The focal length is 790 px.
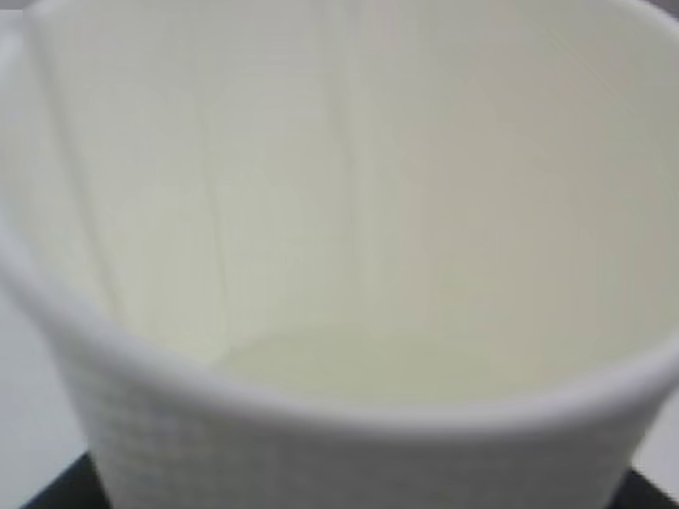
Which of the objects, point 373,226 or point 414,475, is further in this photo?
point 373,226

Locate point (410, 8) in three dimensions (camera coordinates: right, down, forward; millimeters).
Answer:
(10, -35, 115)

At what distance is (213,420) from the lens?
5.7 cm

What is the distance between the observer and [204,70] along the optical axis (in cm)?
11.2

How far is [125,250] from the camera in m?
0.11

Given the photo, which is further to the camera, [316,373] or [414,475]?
[316,373]

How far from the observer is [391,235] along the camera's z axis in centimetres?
13.5

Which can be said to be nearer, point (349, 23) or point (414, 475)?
point (414, 475)

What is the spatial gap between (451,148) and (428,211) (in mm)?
12

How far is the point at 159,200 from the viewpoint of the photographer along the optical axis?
0.376 ft

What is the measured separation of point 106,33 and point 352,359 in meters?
0.07

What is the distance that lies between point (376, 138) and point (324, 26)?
1.9 cm

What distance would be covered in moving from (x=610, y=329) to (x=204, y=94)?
6.5cm

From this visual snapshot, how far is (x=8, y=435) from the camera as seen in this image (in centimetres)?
28.1

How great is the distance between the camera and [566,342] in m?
0.12

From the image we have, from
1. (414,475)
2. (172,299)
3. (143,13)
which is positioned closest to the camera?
(414,475)

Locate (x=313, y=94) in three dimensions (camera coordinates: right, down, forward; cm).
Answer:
(-0.4, -2.4, 12.1)

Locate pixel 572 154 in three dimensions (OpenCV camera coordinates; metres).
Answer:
(0.032, -0.014, 0.109)

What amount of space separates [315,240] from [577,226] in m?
0.04

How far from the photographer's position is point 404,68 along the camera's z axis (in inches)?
4.71

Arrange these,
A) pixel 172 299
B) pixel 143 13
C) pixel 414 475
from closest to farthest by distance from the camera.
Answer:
pixel 414 475, pixel 143 13, pixel 172 299

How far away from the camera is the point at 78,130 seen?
97mm

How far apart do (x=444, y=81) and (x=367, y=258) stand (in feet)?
0.11
